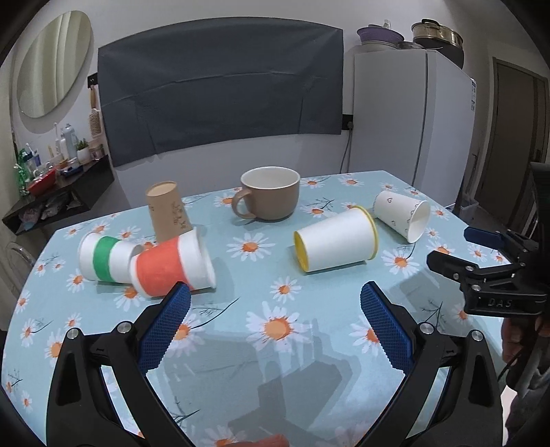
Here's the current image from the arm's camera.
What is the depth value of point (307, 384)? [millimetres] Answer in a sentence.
The distance from the camera to point (307, 384) is 147 mm.
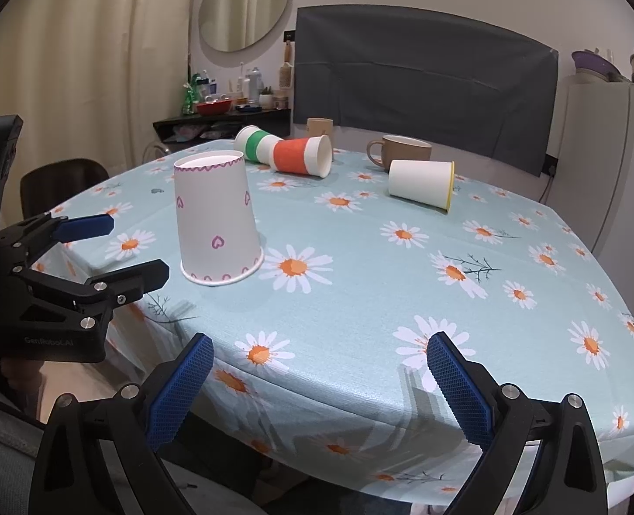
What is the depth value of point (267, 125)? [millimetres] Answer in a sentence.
The distance from the camera to point (267, 125) is 1033 mm.
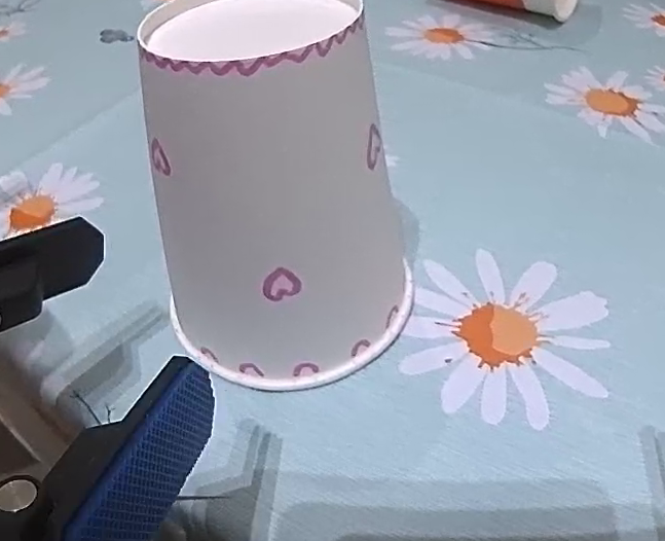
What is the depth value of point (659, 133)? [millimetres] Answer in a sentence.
The distance from the camera to point (659, 133) is 250 mm.
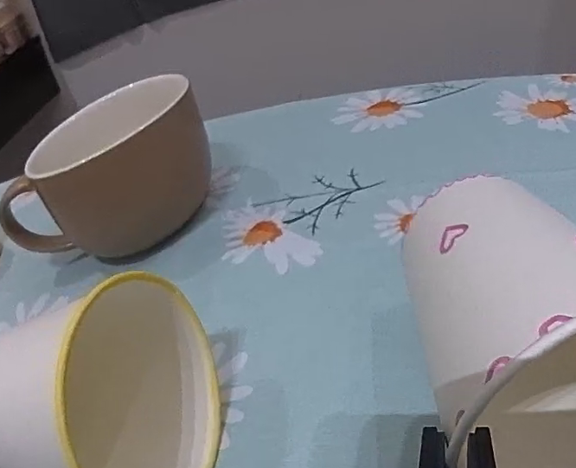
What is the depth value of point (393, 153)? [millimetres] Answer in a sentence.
The distance from the camera to point (393, 153) is 291 mm.
